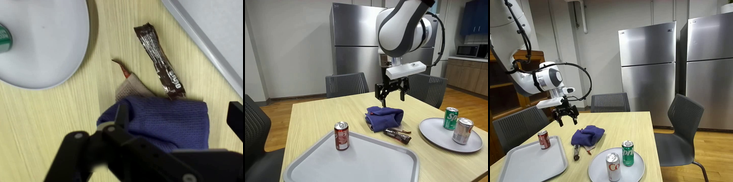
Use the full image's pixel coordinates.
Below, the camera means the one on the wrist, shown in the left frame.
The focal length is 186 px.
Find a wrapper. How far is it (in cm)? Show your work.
Pixel: (160, 62)
Edge pixels: (142, 25), (178, 98)
Apparent size = sqrt((178 - 142)^2 + (98 - 25)^2) = 81 px
Actual size: about 13.5 cm
Distance = focal length * actual size / apparent size = 186 * 13.5 / 81 = 31.0 cm
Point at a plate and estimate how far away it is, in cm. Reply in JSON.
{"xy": [53, 55], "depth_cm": 34.5}
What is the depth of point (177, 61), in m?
0.32
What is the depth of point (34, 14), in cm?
32.3
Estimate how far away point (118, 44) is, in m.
0.33
